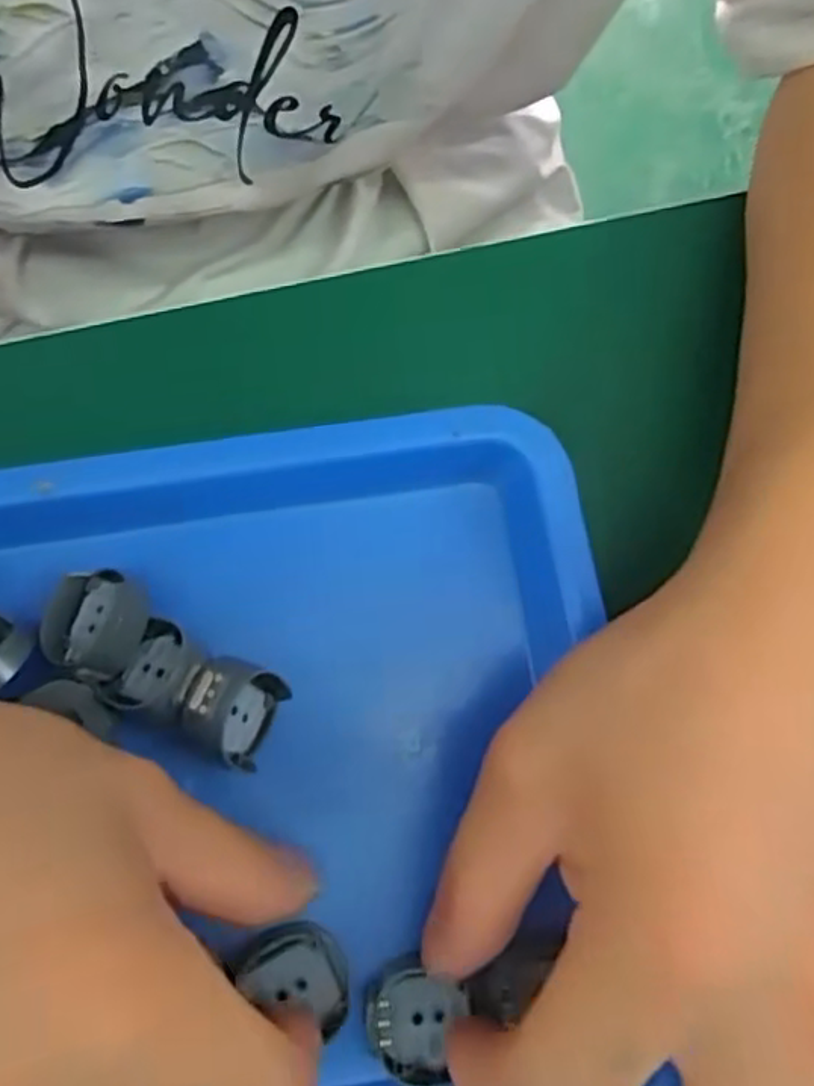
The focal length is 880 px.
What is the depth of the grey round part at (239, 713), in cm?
22.5
